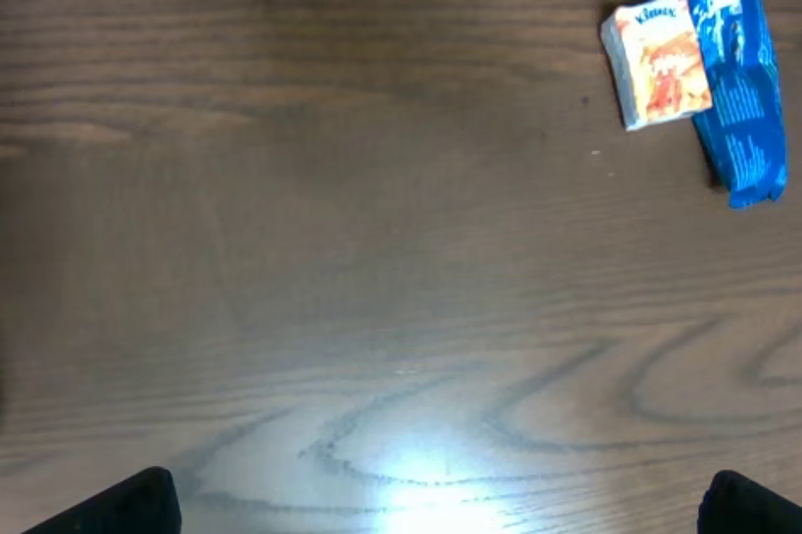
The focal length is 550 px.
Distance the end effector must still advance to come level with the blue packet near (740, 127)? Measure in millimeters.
310 mm

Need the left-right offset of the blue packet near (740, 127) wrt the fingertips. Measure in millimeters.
right 203 mm

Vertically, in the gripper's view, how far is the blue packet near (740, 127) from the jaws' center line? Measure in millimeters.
up 19 mm

